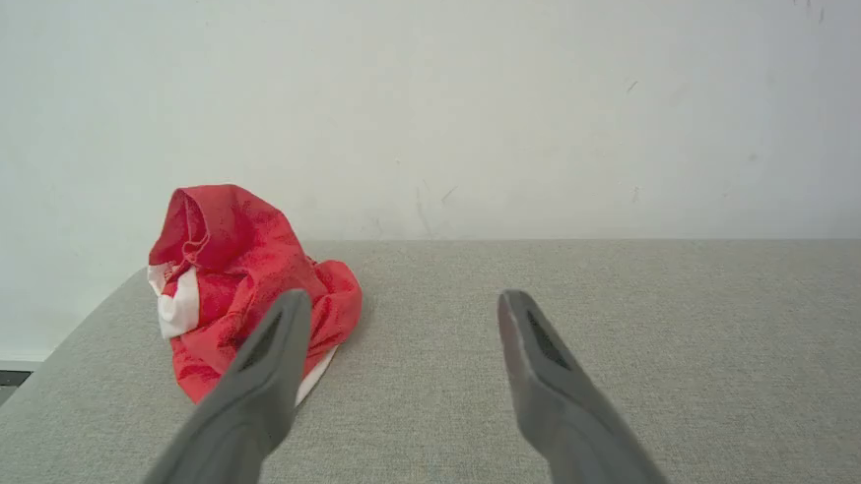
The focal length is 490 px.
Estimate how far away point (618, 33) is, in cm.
49.2
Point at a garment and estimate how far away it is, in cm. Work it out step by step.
Position in the image: (230, 259)
Edges: (178, 381), (289, 225)
Apparent size = √((289 − 178)² + (381 − 225)²) = 191 px
Real size ≈ 12.2 cm
Distance = focal length × real size / apparent size = 490 × 12.2 / 191 = 31.3 cm
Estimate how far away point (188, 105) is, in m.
0.570
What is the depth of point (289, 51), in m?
0.529
